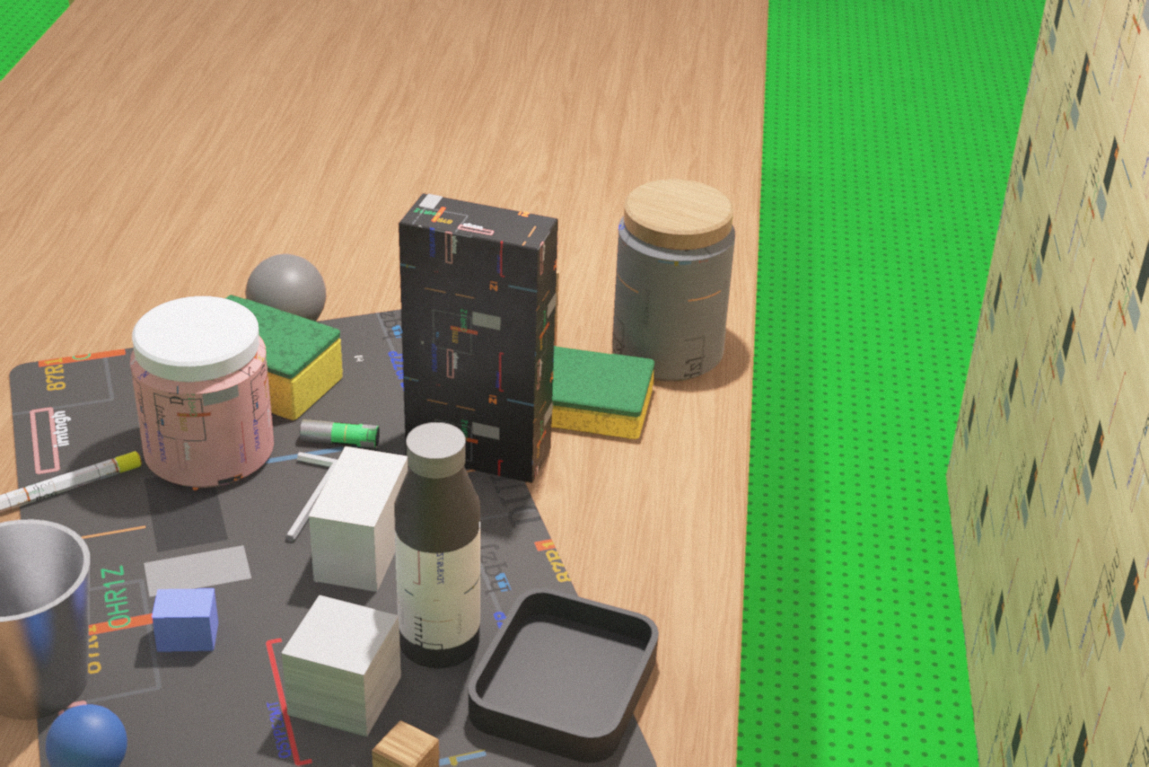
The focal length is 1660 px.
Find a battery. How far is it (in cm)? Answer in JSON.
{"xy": [339, 433], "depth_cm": 107.0}
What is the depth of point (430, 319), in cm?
100.4
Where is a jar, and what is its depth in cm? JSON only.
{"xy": [673, 277], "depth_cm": 109.6}
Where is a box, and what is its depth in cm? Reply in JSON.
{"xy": [480, 329], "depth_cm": 99.6}
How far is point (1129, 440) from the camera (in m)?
1.282
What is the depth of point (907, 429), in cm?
224.5
